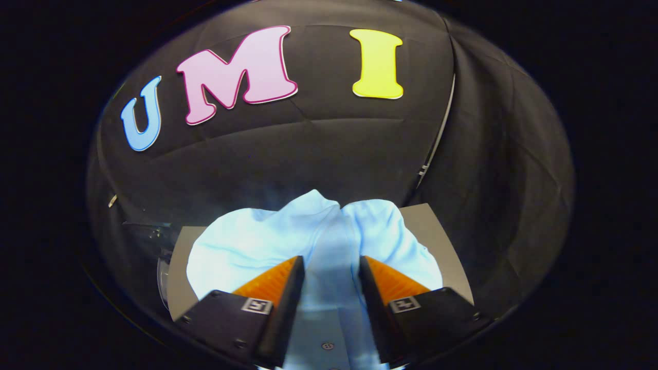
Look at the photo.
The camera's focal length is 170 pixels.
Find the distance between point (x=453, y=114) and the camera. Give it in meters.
about 0.423 meters
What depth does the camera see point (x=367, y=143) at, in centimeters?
about 52.4 centimeters
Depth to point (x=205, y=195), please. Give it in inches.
about 21.2 inches
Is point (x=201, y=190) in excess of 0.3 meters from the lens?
yes
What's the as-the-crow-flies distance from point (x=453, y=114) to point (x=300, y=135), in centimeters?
about 54.3 centimeters
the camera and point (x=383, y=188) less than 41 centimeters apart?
no
